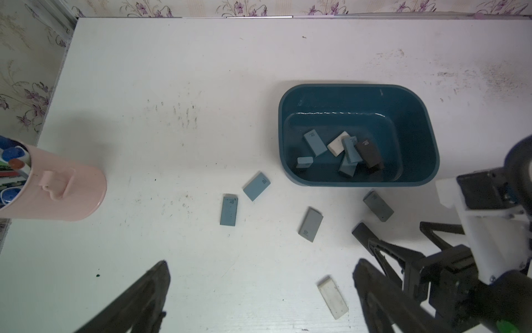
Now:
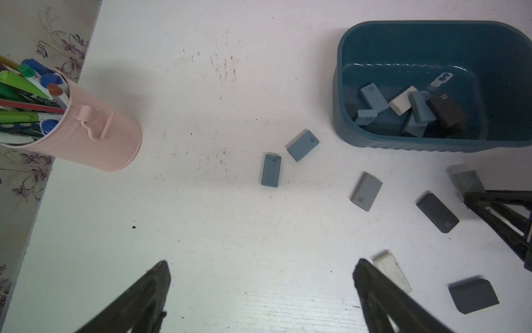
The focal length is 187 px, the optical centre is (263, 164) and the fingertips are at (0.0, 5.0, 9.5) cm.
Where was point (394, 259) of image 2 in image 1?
[334, 283]
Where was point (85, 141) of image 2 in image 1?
[47, 201]
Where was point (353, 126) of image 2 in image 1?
[292, 175]
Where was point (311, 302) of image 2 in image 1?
[266, 330]
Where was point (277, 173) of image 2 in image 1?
[234, 213]
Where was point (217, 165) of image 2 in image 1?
[179, 209]
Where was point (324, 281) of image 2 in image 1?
[277, 309]
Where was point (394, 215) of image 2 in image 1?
[334, 244]
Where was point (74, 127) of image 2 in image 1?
[36, 192]
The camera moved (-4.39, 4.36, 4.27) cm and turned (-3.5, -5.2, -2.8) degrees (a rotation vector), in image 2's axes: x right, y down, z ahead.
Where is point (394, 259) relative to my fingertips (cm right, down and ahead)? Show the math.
Same point in image 1: (334, 283)
Lens distortion: small
Without the rotation = (334, 283) rotated by (3.5, 5.2, 2.8) degrees = (345, 275)
Parallax in x = 345 - 394 = -49 px
Pixels from centre = 345 - 263 = 82 px
Depth = (focal length * move right - pixels from centre * move ahead) / parallax = (187 * (-4.39) - 82 * 4.27) / (-49) = (-820.93 - 350.14) / (-49) = -1171.07 / (-49) = 23.9 cm
Right of the camera ≈ 16.9 cm
Down from the camera ≈ 11.5 cm
From the fingertips = (right, down, depth) - fingertips = (16.9, 11.5, 23.9) - (0.0, 5.0, 9.5) = (16.9, 6.5, 14.4) cm
Between the fingers? no
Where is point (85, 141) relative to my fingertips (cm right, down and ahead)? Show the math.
Same point in image 1: (47, 201)
Lens distortion: small, but non-square pixels can throw off triangulation
Estimated depth ≈ 22.3 cm
Right of the camera ≈ -21.3 cm
Down from the camera ≈ -2.5 cm
From the fingertips = (right, down, depth) - fingertips = (-21.3, -2.5, 22.3) - (0.0, 5.0, 9.5) = (-21.3, -7.5, 12.8) cm
Between the fingers? no
